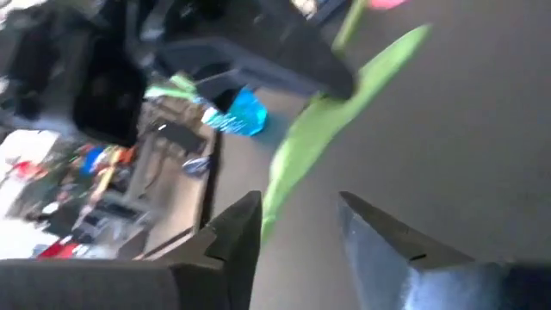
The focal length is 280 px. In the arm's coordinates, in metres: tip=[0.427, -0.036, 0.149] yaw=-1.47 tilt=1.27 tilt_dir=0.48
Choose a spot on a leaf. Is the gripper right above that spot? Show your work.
Leaf: at (296, 159)
Where the gripper would land: (303, 205)
Offset right in the image ≈ 0.007 m, ignoring height (the point only appears left of the landing spot because of the viewpoint)
Offset up in the image ≈ 0.014 m
Image right, in the arm's axes = (cos(yaw), sin(yaw)) = (cos(-1.47), sin(-1.47)) = (0.101, -0.995)
Image up, in the arm's axes = (-sin(yaw), cos(yaw)) = (0.995, 0.101)
Move = offset right × image right + offset up × image up = 0.007 × (0.101, -0.995) + 0.014 × (0.995, 0.101) = (0.015, -0.006) m
Target = tip + move = (0.427, -0.036) + (0.015, -0.006) = (0.442, -0.042) m
Length of the move = √(0.015² + (-0.006)²) = 0.016 m
Lined up (within 0.02 m)? 0.016 < 0.02, so yes
